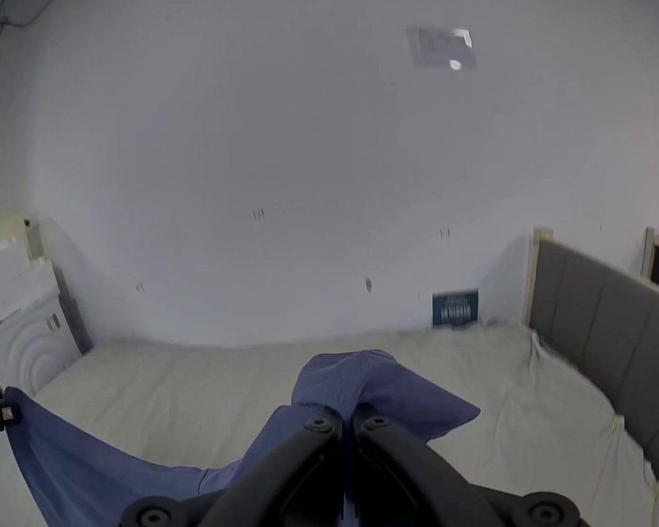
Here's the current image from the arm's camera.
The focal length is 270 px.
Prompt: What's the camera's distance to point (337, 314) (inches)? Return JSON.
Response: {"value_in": 38.3}

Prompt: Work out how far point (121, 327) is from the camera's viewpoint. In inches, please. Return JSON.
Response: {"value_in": 43.8}

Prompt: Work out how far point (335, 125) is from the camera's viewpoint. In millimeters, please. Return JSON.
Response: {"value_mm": 805}

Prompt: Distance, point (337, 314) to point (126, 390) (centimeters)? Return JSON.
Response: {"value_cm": 83.8}

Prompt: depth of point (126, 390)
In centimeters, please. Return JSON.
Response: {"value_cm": 73.5}

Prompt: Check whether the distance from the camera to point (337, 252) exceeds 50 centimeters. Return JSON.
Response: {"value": true}

